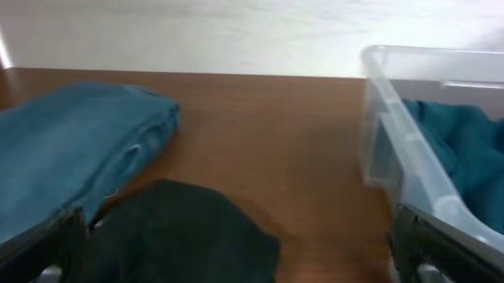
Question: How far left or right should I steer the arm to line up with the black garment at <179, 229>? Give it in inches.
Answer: Left: 2.0 in.

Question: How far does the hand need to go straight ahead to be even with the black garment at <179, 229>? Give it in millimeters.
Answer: ~111 mm.

